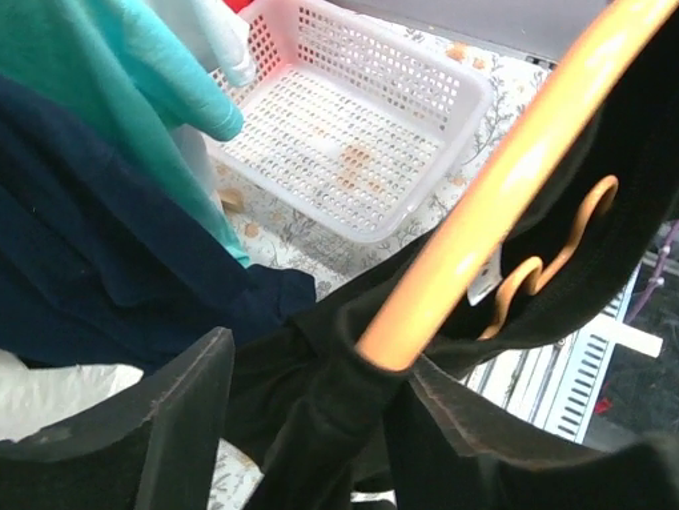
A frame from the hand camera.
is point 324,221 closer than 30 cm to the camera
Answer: Nope.
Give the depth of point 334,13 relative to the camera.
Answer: 69.0 cm.
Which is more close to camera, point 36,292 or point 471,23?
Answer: Point 36,292.
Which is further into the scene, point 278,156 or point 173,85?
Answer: Point 278,156.
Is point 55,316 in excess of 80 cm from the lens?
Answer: Nope.
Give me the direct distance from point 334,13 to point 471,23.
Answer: 25.4 cm.
